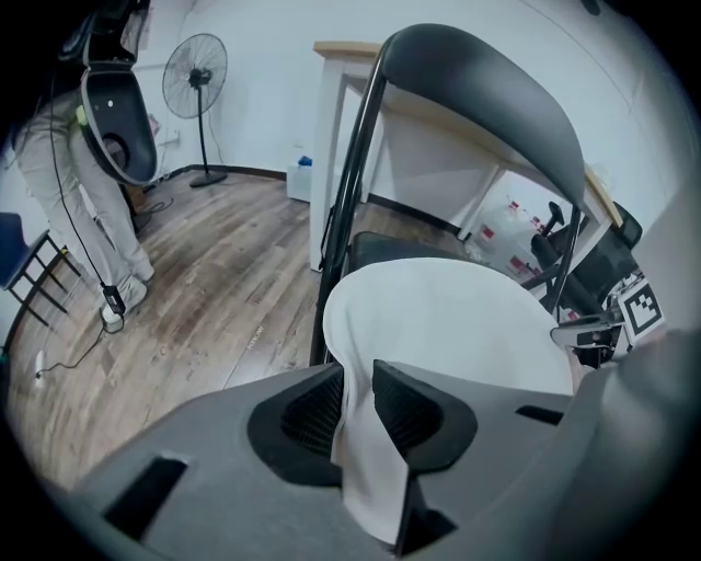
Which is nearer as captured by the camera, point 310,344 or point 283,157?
point 310,344

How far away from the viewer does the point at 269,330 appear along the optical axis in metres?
0.518

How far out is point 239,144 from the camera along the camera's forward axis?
1.144 m

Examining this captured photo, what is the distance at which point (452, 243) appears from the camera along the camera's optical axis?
118.6cm

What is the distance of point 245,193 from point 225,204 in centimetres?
21.3

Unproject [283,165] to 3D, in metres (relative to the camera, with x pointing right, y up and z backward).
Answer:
(-0.645, 1.045, -1.261)

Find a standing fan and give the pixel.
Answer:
(196, 83)

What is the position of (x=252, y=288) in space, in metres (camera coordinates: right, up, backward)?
(-0.404, -0.031, -0.598)

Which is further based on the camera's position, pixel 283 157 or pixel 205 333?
pixel 283 157

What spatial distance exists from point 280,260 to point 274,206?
543mm

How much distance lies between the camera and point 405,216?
4.241ft

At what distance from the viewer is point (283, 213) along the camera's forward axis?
38.52 inches

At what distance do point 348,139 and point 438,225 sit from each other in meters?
0.992

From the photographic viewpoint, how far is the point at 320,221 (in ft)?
1.717

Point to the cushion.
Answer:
[450, 323]

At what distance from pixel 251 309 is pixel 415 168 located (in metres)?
1.355

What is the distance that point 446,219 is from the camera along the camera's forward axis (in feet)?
4.078

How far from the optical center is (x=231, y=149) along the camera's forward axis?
1.189 meters

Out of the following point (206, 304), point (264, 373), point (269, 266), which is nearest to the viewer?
point (264, 373)
